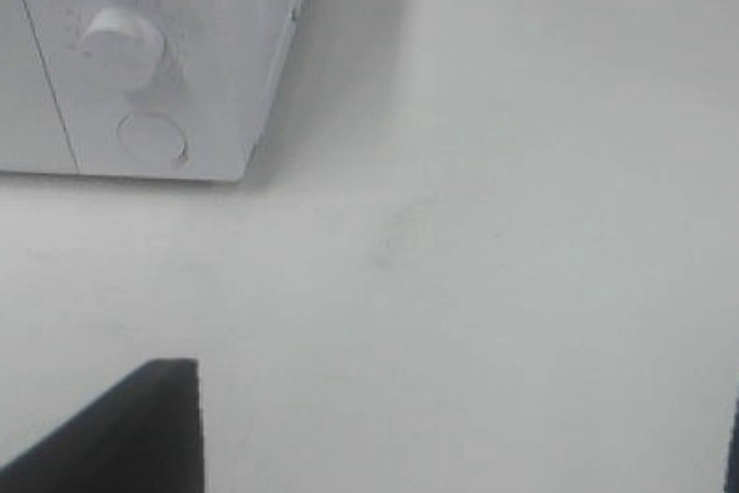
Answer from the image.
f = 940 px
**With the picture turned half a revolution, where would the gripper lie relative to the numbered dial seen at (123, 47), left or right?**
left

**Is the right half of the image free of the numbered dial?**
yes

